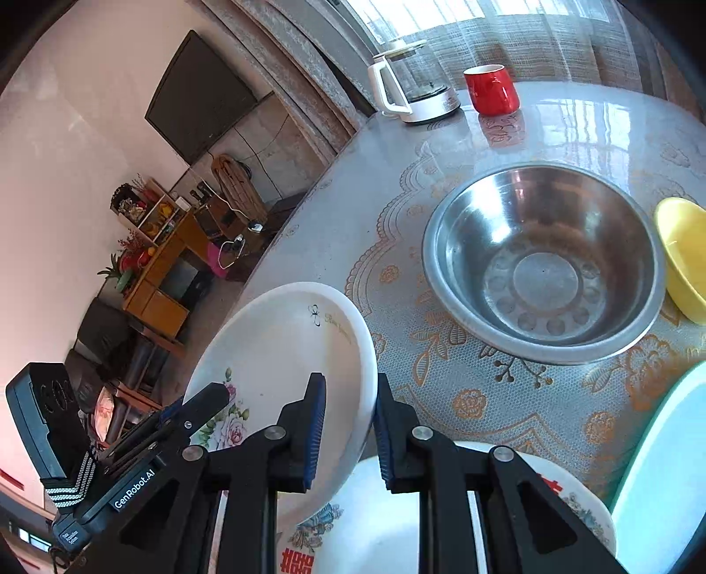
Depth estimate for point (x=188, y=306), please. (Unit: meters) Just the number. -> 2.502
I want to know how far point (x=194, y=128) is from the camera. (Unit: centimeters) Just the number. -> 123.9
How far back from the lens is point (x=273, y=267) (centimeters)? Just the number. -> 38.6
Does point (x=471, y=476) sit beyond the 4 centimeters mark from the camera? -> yes
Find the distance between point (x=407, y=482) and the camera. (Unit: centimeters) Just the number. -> 6.4
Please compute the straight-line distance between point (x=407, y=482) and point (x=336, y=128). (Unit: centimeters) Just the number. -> 121.1
